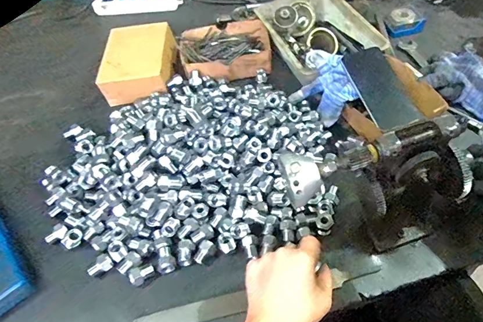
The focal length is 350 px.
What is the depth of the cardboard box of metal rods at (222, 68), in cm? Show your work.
Endpoints: (179, 59), (270, 45)
True span ≈ 18.4 cm
Span in the image = √((270 - 179)² + (59 - 45)²) = 92 px
Depth = focal length × true span / span in the image = 350 × 18.4 / 92 = 70.0 cm
